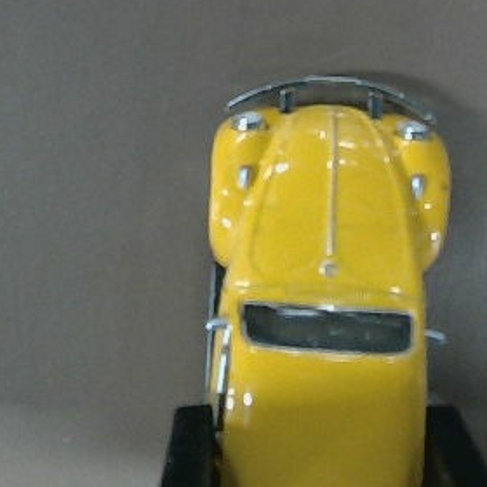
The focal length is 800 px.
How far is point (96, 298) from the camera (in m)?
0.18
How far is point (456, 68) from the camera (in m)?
0.18
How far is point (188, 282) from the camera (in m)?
0.18
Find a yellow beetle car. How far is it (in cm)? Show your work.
Pixel: (326, 333)
Endpoints: (207, 323), (425, 327)
Size in the image = sqrt((425 - 207)**2 + (327 - 323)**2) = 218 px
True size ~ 4.0 cm
Distance = focal length * true size / size in the image = 800 * 4.0 / 218 = 14.7 cm
